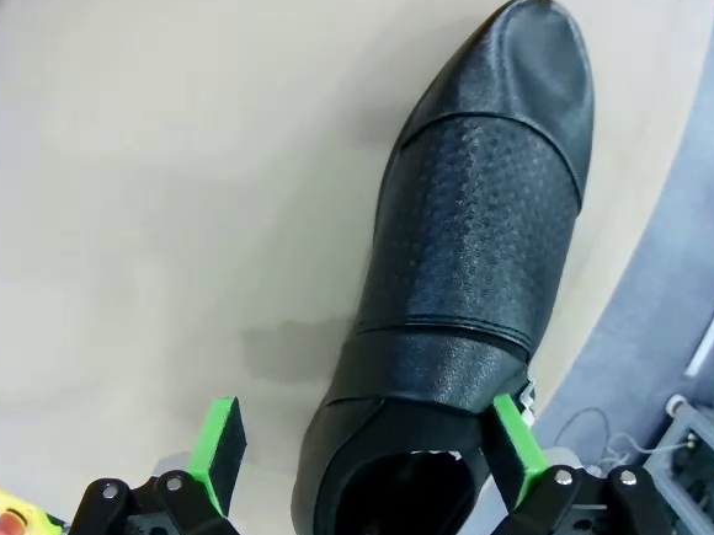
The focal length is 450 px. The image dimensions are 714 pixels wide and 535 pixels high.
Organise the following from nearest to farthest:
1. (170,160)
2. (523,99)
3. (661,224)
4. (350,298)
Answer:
(523,99)
(170,160)
(350,298)
(661,224)

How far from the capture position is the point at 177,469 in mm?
98

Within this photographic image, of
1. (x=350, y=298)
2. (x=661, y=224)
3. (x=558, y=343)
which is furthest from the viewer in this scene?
(x=661, y=224)

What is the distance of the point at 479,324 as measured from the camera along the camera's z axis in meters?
0.133

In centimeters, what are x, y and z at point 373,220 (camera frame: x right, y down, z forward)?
(0.7, -2.1, 20.1)

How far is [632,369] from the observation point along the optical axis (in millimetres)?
1363

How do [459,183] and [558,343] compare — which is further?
[558,343]

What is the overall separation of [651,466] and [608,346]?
630 mm

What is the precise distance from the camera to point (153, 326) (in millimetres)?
206

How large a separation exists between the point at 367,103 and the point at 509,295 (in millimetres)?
102

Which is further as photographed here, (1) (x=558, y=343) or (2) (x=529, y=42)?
(1) (x=558, y=343)

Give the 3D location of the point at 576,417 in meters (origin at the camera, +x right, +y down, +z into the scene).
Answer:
(0.780, 0.528, 1.395)

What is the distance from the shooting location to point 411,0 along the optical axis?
0.559 ft

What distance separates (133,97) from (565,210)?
188 millimetres

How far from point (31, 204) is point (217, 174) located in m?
0.101

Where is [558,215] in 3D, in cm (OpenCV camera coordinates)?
(7.6, -2.0, 15.7)

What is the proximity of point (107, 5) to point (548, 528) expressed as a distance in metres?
0.243

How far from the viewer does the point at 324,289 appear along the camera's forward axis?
20.8 cm

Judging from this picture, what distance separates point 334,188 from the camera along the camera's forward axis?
0.638ft

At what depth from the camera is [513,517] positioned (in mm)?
78

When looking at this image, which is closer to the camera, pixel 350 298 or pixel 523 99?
pixel 523 99

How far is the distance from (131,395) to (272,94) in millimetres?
172

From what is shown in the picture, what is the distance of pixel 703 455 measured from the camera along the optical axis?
123.5 cm
